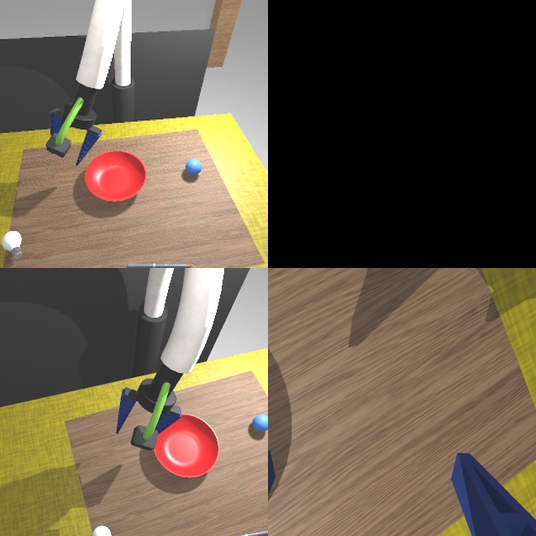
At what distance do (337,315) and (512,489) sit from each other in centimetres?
18.4

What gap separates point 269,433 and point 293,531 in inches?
2.51

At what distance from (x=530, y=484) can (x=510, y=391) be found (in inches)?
3.17

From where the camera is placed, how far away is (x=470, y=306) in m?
0.178

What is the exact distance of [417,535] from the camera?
0.186 metres

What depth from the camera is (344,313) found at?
0.145 metres

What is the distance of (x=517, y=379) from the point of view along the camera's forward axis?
0.661ft

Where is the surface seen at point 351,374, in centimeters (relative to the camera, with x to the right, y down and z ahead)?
(-3.1, -1.7, 15.1)

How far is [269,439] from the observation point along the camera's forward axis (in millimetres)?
137

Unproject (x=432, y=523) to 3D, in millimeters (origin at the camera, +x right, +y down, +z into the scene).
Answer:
(21, 87, 189)

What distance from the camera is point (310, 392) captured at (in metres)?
0.143

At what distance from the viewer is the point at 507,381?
0.651ft

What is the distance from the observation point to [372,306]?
0.151 metres

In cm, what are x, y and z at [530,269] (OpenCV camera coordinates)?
(8.8, -9.2, 19.4)

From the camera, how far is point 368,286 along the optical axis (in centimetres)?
14.9
